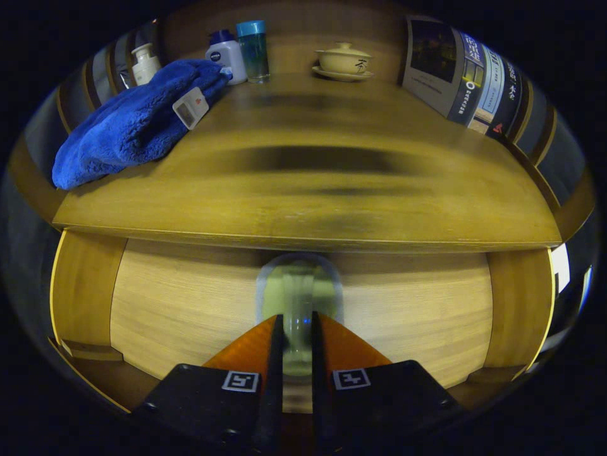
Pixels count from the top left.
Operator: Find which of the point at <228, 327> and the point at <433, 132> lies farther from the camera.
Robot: the point at <228, 327>
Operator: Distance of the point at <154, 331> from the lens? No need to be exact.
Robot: 16 centimetres
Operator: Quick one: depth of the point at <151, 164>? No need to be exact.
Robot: 12 centimetres
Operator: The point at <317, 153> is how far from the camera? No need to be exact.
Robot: 12 centimetres
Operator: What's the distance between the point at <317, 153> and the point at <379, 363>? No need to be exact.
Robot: 13 centimetres
